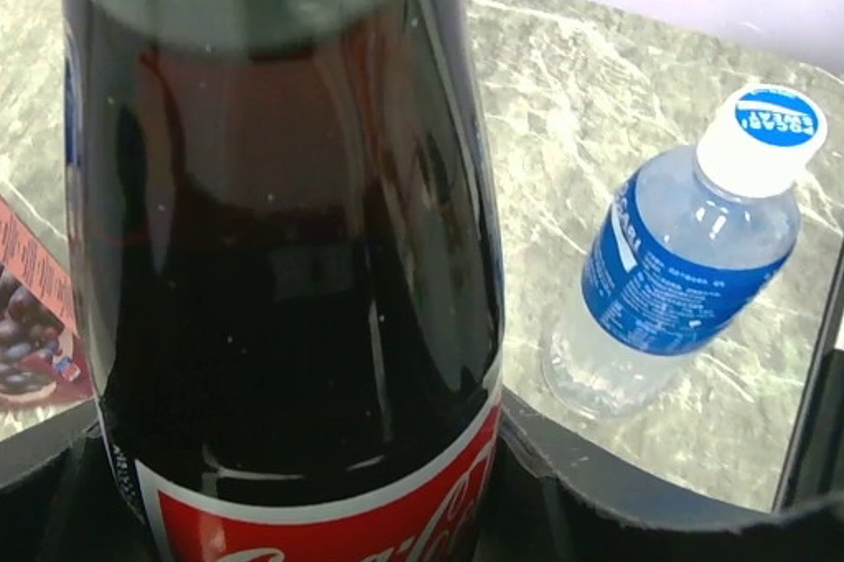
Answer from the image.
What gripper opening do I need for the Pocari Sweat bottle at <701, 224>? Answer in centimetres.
6.3 cm
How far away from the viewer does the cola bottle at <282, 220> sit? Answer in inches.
2.4 in
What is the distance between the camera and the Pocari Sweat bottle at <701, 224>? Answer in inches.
8.7 in
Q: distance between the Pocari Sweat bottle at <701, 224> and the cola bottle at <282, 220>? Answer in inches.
8.1 in
